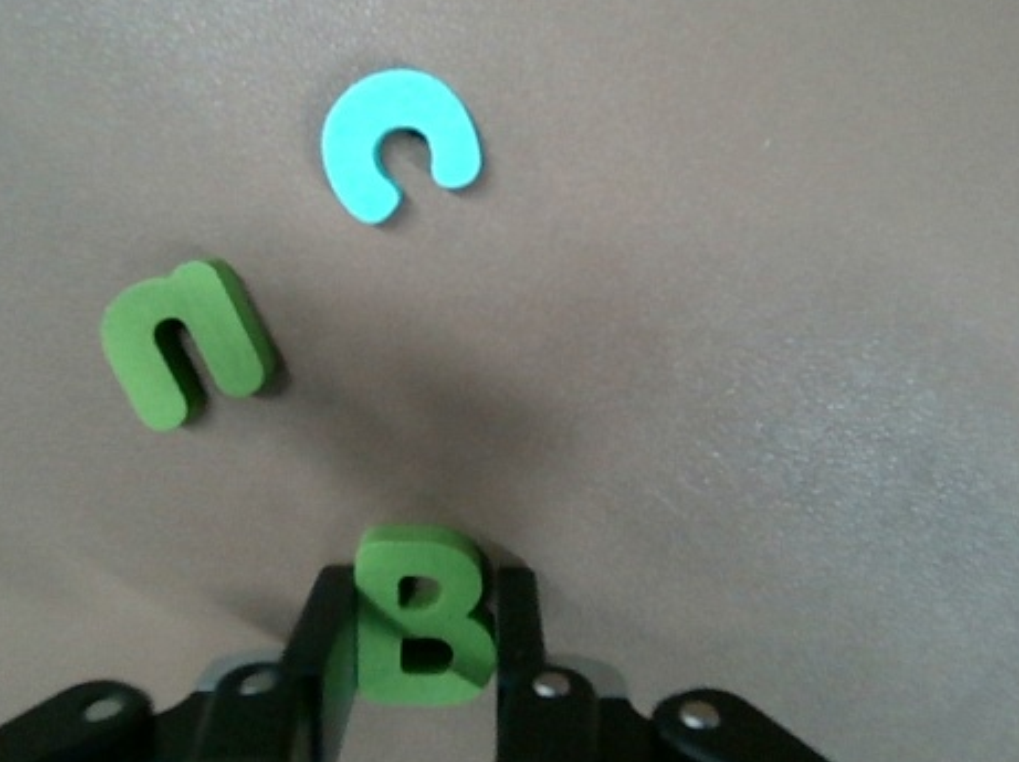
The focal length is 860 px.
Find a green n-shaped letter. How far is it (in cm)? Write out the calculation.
Position in the image: (200, 299)
Edges: (116, 373), (256, 311)
Apparent size = √((256 - 116)² + (373 - 311)²) = 153 px
Real size ≈ 2.5 cm
Depth = focal length · real size / apparent size = 860 · 2.5 / 153 = 14.1 cm
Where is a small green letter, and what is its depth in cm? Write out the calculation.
Position in the image: (425, 652)
Edges: (425, 526), (425, 703)
Apparent size = 703 - 526 = 177 px
Real size ≈ 3.3 cm
Depth = focal length · real size / apparent size = 860 · 3.3 / 177 = 16.0 cm
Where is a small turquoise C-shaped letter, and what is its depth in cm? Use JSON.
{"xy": [396, 100], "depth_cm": 13.6}
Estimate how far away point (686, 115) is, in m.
0.14
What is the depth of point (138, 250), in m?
0.15
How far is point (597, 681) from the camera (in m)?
0.16
